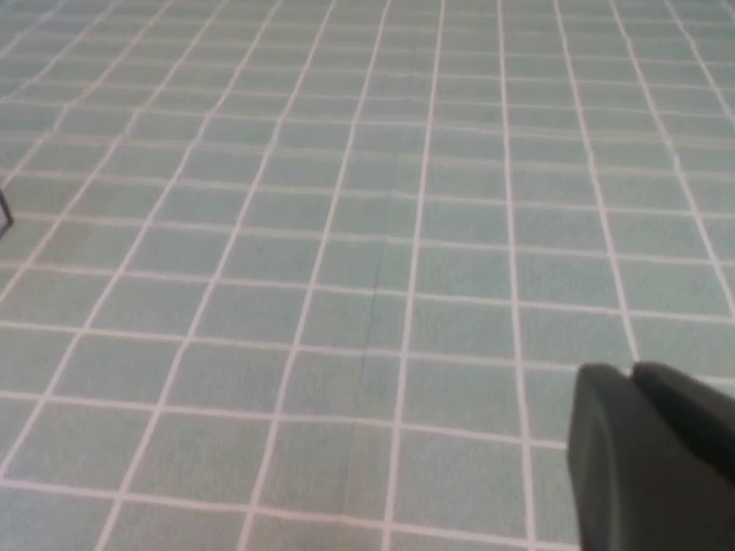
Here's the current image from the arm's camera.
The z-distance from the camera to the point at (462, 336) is 33.6 cm.
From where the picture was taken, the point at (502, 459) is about 28.2 cm away.
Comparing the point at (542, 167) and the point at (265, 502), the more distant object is the point at (542, 167).
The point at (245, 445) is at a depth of 29.1 cm.
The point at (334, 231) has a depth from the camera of 40.5 cm.
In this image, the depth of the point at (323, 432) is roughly 29.5 cm.
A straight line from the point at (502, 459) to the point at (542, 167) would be 23.4 cm long.
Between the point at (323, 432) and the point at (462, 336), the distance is 8.5 cm.
